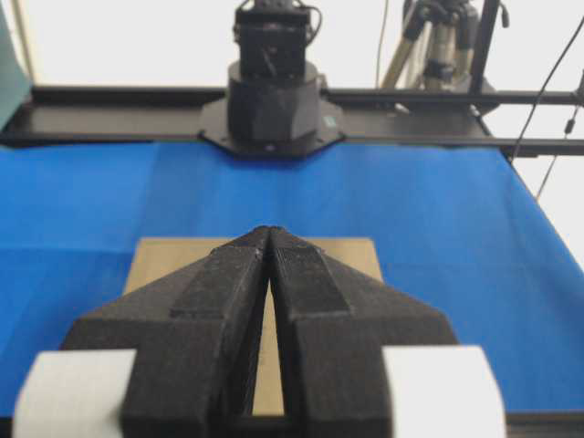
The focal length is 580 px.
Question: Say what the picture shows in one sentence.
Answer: A black gripper points over a tan rectangular panel on a blue surface, with a dark robot base on a metal frame behind it.

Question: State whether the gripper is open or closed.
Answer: It is closed.

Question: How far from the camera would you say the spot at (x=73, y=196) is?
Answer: ~63.3 cm

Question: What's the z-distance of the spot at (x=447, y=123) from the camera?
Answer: ~77.8 cm

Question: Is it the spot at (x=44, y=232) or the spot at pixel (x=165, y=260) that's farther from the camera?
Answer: the spot at (x=44, y=232)

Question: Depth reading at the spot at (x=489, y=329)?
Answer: ~49.1 cm

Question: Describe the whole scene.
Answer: A dark gripper with white patches on its sides reaches over a flat tan rectangle lying on a blue surface. Behind it, a black robot base is mounted on a dark metal frame. The background is bright, with silver and black stand-like parts at the upper right and a pale green shape at the left edge.

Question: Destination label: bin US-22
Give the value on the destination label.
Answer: US-22

